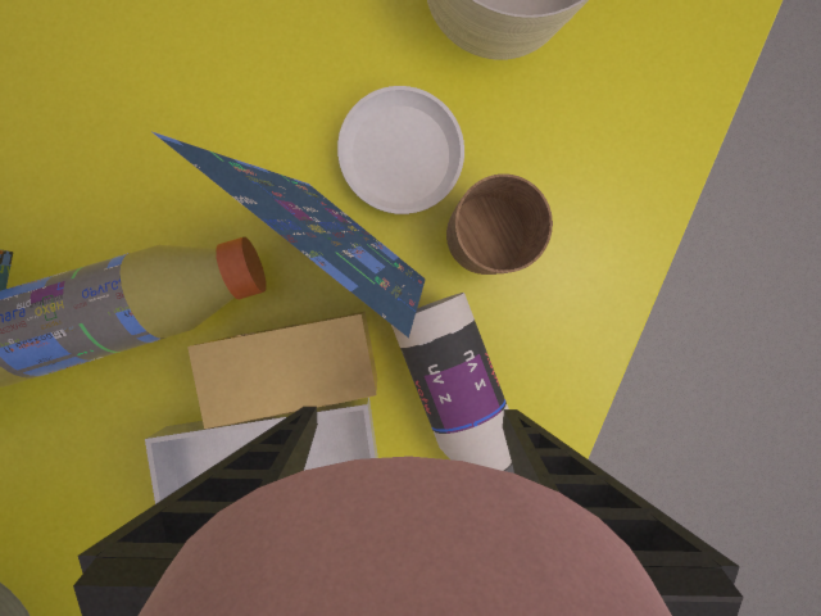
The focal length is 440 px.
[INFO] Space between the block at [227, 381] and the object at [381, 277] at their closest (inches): 0.3
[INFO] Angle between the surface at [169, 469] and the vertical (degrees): 2
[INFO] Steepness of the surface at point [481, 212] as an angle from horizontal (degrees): 0
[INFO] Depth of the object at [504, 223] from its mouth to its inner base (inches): 1.5
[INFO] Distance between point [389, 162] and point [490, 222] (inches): 2.7
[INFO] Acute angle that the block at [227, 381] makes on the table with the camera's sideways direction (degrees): 11
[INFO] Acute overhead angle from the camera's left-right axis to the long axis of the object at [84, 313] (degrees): 17
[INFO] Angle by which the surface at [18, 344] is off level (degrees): 19
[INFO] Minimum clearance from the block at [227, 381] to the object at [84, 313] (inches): 0.3
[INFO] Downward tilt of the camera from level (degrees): 86
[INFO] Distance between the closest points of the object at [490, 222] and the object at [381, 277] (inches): 0.8
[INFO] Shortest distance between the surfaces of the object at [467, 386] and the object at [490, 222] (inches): 0.5
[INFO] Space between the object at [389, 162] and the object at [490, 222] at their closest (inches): 0.3
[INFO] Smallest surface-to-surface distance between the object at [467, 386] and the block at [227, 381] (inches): 0.5
